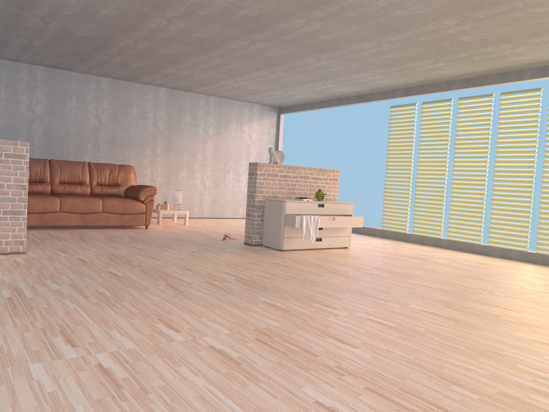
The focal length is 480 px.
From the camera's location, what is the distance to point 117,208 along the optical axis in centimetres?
686

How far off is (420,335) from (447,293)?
130 cm

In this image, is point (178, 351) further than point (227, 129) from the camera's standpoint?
No

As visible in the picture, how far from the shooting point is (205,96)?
9.47 metres

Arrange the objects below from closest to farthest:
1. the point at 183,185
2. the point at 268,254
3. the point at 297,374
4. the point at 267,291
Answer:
the point at 297,374 → the point at 267,291 → the point at 268,254 → the point at 183,185

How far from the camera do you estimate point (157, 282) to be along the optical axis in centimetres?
365

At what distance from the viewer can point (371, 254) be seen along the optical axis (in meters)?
5.96

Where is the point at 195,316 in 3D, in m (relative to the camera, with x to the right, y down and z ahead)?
(-0.47, 0.65, 2.81)

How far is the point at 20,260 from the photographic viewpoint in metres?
4.16

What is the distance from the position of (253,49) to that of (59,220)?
3456 millimetres

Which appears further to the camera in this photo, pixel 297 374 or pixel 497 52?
pixel 497 52

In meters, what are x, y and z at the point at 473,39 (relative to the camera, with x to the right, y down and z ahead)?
(2.13, -1.78, 5.09)

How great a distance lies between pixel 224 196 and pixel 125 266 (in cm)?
575

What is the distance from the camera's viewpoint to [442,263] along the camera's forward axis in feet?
18.3

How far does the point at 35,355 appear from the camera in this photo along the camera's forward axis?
2.09 m

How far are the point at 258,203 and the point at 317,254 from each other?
101cm

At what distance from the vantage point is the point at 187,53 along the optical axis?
636 centimetres

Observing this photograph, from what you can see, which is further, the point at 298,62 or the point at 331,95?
the point at 331,95

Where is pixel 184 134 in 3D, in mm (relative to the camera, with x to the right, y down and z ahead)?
(-1762, -1385, 9272)

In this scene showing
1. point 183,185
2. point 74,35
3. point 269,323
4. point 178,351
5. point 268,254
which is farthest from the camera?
point 183,185

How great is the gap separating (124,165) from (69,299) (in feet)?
16.4

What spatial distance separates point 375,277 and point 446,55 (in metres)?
3.03

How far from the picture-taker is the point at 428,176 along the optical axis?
290 inches
